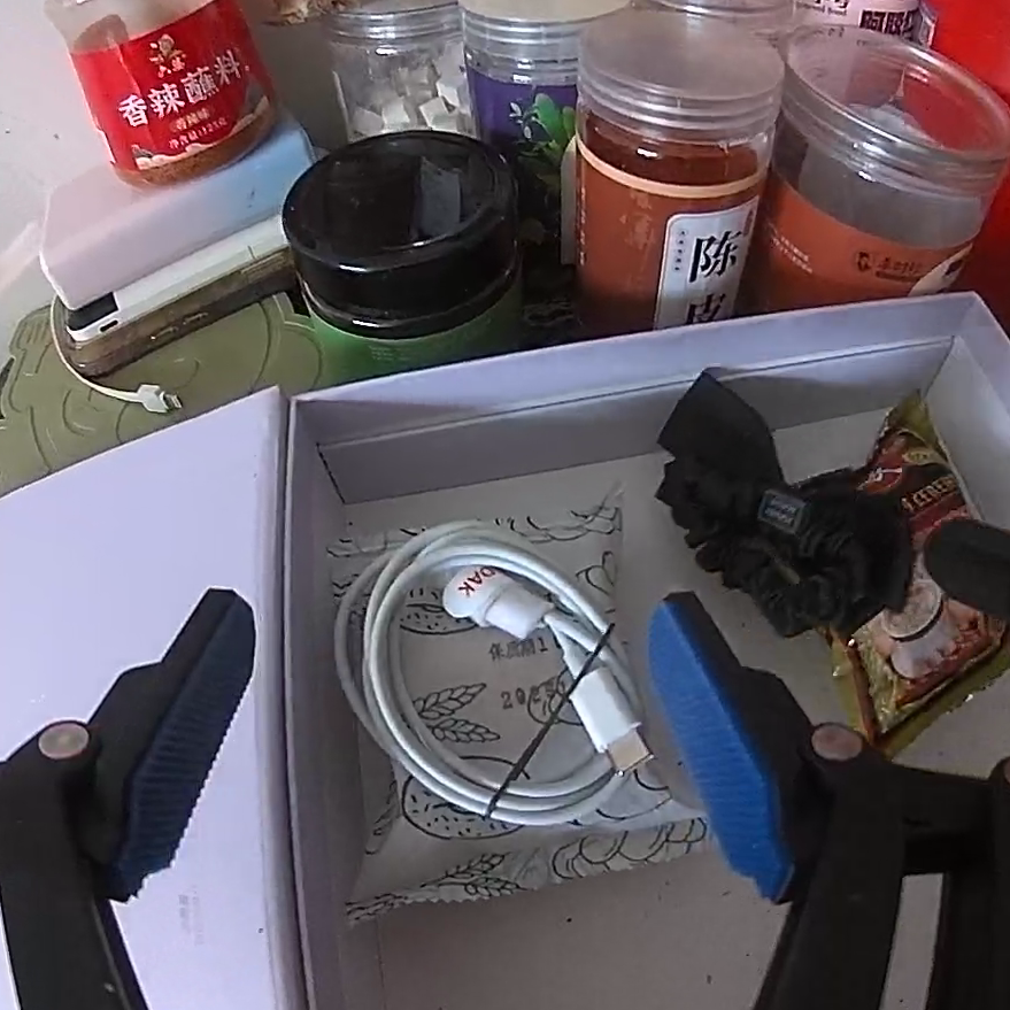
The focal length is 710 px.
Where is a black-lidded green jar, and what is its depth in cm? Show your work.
Position in the image: (407, 263)
Opposite edges: (296, 270), (516, 231)
Size in pixels = √((516 − 296)² + (270 − 231)²) = 223 px
Actual size ≈ 6.5 cm
Distance = focal length × actual size / size in pixels = 710 × 6.5 / 223 = 20.7 cm
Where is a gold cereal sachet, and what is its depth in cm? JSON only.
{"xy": [924, 642], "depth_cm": 14.1}
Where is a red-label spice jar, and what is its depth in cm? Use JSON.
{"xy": [166, 45], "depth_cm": 20.6}
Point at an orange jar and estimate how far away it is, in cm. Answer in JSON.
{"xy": [671, 171], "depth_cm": 17.7}
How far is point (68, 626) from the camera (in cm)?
16.9
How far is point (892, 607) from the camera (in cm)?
14.1
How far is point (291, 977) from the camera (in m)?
0.10
